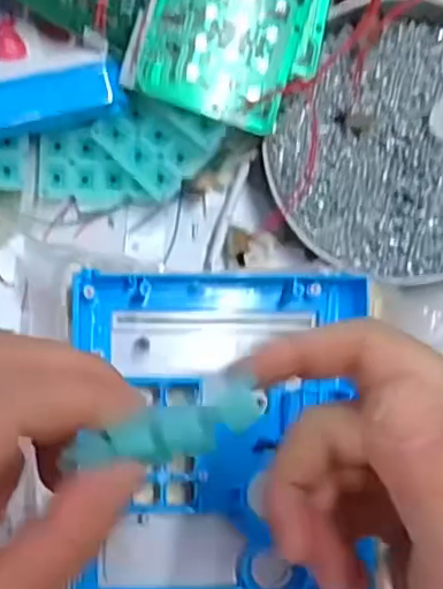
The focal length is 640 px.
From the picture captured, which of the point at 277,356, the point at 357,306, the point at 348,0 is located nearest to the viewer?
the point at 277,356

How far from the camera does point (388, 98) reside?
14.49 inches

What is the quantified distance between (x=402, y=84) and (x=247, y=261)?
0.119m

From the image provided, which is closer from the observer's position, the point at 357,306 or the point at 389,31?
the point at 357,306

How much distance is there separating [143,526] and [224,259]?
139 mm

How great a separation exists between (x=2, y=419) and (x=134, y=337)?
0.495 ft

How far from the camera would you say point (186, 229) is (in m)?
0.345

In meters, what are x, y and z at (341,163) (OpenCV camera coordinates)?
(0.057, -0.062, 0.362)

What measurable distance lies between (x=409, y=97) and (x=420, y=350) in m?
0.206

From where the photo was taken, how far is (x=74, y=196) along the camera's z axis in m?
0.333

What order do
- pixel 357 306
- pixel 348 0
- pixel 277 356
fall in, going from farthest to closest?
pixel 348 0
pixel 357 306
pixel 277 356

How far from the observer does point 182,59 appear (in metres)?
0.323

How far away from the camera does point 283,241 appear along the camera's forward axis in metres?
0.339

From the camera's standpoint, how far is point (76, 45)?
0.312 metres

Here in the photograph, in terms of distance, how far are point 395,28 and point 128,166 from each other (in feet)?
0.492

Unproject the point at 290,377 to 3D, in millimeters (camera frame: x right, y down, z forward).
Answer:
(21, 27, 207)

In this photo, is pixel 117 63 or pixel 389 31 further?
pixel 389 31

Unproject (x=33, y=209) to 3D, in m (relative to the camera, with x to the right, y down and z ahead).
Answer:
(-0.097, -0.042, 0.332)

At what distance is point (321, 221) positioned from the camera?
0.354m

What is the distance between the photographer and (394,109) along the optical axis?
14.48 inches

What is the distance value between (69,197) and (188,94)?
0.240 ft

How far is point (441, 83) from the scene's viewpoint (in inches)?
14.56
